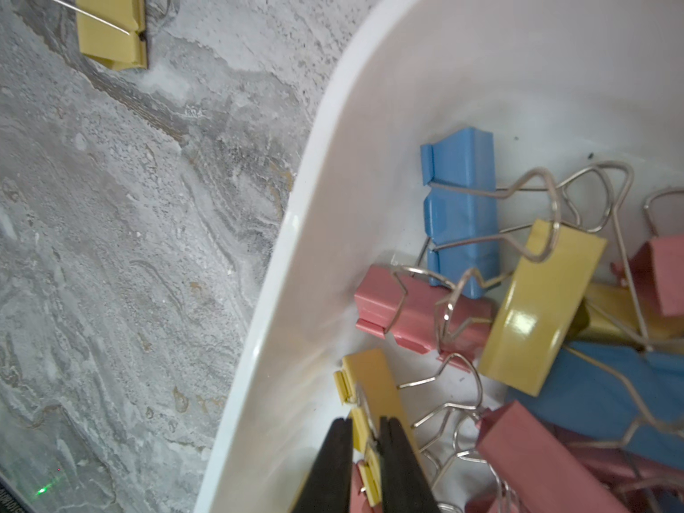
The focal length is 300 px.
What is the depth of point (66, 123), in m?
0.192
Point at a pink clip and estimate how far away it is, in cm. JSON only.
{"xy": [558, 490], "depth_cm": 8.3}
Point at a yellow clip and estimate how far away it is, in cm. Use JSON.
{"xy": [532, 323], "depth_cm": 9.0}
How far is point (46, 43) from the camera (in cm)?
18.9
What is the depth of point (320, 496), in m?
0.063
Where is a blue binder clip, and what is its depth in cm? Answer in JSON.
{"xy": [585, 401], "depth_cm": 8.8}
